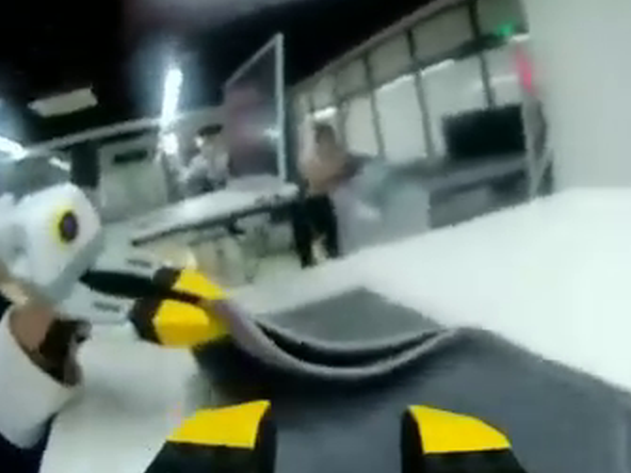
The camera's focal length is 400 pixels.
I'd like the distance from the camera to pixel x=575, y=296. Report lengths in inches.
13 in
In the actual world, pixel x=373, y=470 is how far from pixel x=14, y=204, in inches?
11 in
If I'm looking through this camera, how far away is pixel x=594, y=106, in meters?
2.04 m
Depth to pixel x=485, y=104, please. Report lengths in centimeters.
362 cm
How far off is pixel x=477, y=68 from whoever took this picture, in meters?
3.57 m
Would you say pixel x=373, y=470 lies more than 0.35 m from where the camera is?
no
